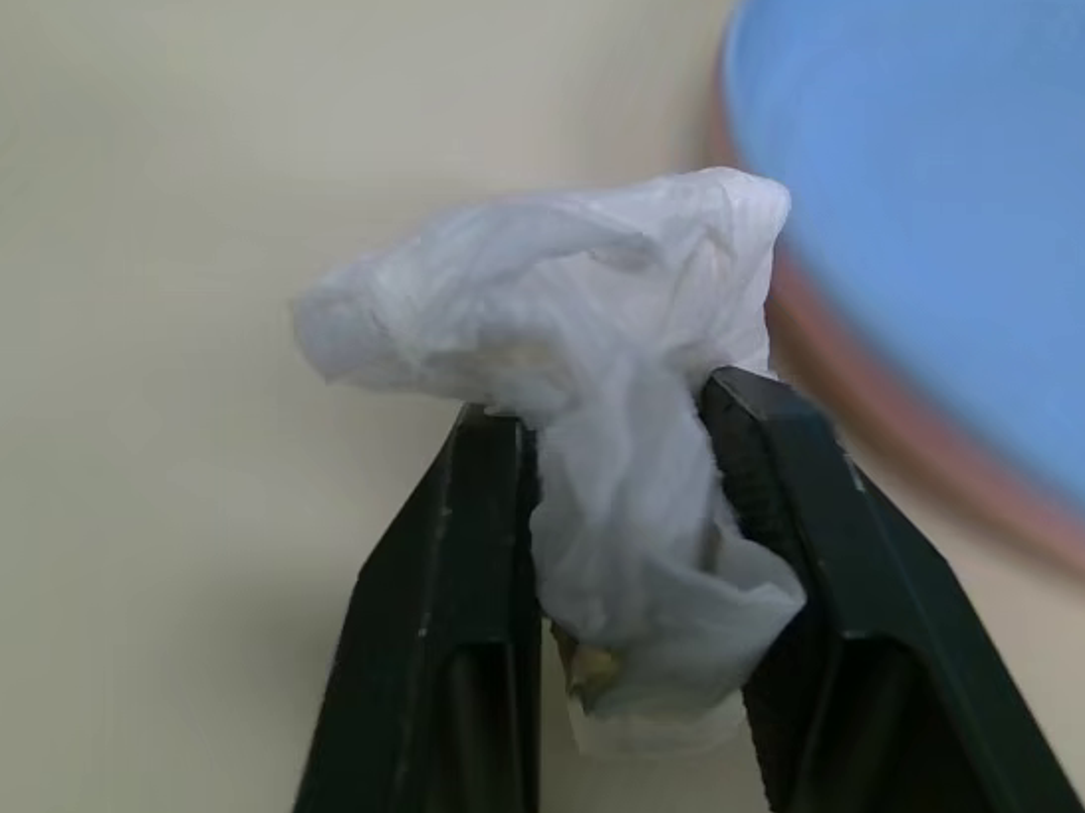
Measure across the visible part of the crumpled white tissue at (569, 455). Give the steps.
Real size: about 5.4 cm
Endpoints: (532, 197), (612, 750)
Size in the image = sqrt((612 - 532)^2 + (750 - 197)^2) = 559 px
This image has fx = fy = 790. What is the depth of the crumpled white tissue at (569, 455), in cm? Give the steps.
Distance from the camera = focal length * real size / size in the image = 790 * 5.4 / 559 = 7.6 cm
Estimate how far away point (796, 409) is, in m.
0.075
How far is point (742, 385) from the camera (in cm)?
8.1
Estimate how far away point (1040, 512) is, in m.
0.120
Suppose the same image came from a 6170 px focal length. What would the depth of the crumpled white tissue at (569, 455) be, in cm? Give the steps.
Distance from the camera = focal length * real size / size in the image = 6170 * 5.4 / 559 = 59.6 cm
